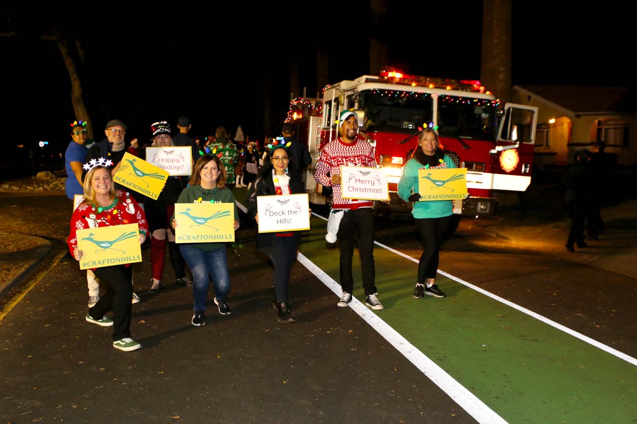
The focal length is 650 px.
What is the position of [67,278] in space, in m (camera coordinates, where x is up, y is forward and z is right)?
(-0.92, 8.93, -3.46)

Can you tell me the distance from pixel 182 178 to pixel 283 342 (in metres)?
3.11

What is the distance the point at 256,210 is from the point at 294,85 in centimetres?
3858

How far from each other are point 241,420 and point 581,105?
37.0 metres

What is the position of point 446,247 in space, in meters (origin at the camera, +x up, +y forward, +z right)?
(-0.66, 12.13, 2.39)

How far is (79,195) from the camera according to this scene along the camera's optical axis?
7137 mm

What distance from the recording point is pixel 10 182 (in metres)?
27.6

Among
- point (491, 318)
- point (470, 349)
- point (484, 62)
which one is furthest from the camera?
point (484, 62)

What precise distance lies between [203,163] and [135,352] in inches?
76.2

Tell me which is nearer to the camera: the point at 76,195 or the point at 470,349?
the point at 470,349

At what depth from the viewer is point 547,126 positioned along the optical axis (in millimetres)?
41031

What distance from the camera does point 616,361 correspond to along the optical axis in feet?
18.5

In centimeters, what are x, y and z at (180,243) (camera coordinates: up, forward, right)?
(-31, 636, -136)

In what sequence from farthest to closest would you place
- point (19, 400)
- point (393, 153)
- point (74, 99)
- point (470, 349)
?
point (74, 99)
point (393, 153)
point (470, 349)
point (19, 400)

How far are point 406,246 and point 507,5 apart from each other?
9387 mm

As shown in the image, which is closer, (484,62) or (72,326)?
(72,326)

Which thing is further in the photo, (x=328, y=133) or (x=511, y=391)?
(x=328, y=133)

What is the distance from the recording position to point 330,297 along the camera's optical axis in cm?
789

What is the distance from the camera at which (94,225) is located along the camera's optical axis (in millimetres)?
5805

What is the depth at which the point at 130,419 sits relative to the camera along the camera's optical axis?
443 cm

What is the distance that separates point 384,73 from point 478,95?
191 centimetres

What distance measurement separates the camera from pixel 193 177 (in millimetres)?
6574

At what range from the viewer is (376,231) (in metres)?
14.5
